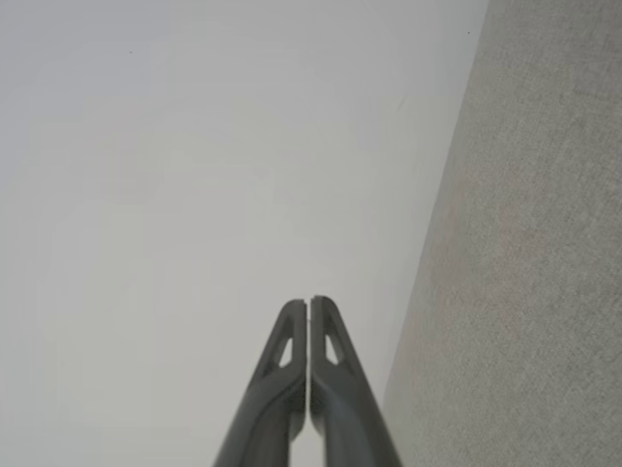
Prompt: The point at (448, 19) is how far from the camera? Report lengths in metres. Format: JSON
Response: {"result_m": 0.508}

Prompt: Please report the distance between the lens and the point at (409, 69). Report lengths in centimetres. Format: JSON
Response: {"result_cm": 53.6}

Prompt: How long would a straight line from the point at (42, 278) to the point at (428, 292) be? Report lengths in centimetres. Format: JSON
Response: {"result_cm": 55.9}

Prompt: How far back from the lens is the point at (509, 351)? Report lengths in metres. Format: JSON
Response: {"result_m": 0.255}

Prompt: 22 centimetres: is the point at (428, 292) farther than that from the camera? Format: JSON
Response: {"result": true}

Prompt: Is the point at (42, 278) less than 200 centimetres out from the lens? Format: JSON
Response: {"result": true}

